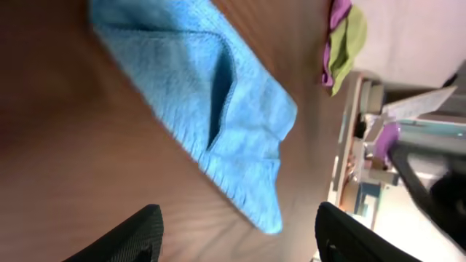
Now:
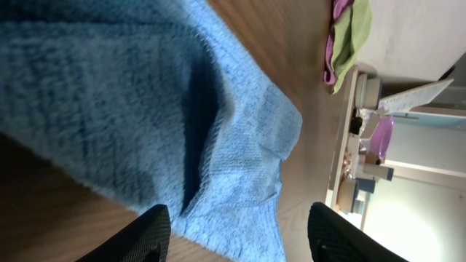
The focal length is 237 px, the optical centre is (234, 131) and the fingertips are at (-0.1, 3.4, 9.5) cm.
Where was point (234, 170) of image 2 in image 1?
[242, 129]
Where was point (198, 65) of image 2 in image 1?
[220, 56]
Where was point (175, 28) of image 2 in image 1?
[208, 35]
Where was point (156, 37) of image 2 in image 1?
[199, 39]
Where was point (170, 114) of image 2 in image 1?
[204, 85]
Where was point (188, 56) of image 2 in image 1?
[215, 51]
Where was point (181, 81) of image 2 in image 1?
[210, 65]
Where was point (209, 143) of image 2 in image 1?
[225, 106]
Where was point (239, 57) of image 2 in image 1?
[246, 54]
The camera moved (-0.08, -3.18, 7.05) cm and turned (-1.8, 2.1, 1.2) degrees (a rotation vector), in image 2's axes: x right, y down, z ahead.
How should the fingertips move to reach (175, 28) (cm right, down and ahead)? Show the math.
Same point in image 1: (208, 35)
Lens distortion: small
With the camera's turn undone = (208, 35) rotated by (1.8, -2.1, -1.2) degrees = (197, 26)
Shift in x = 197 − 175 = 22 px
Pixels from centre = 197 − 234 = -37 px
Depth = (focal length × move right − pixels from centre × move ahead) / shift = (237 × (-0.08) − (-37) × 7.05) / 22 = (-18.96 − (-260.85)) / 22 = 241.89 / 22 = 11.0 cm
Right of the camera = (x − centre x) × depth / focal length = (175 − 234) × 11.0 / 237 = -2.7 cm
Down from the camera = (y − centre y) × depth / focal length = (28 − 131) × 11.0 / 237 = -4.8 cm
Offset = (right, down, depth) − fingertips = (-2.7, -4.8, 11.0) − (-0.1, 3.4, 9.5) = (-2.6, -8.2, 1.5) cm
Between the fingers? no
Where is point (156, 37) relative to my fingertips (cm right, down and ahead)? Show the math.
Same point in image 1: (199, 39)
Lens distortion: small
With the camera's turn undone = (199, 39) rotated by (1.8, -2.1, -1.2) degrees = (188, 31)
Shift in x = 188 − 156 = 32 px
Pixels from centre = 188 − 234 = -46 px
Depth = (focal length × move right − pixels from centre × move ahead) / shift = (237 × (-0.08) − (-46) × 7.05) / 32 = (-18.96 − (-324.3)) / 32 = 305.34 / 32 = 9.5 cm
Right of the camera = (x − centre x) × depth / focal length = (156 − 234) × 9.5 / 237 = -3.1 cm
Down from the camera = (y − centre y) × depth / focal length = (37 − 131) × 9.5 / 237 = -3.8 cm
Offset = (right, down, depth) − fingertips = (-3.1, -3.8, 9.5) − (-0.1, 3.4, 9.5) = (-3.0, -7.2, 0.0) cm
Between the fingers? no
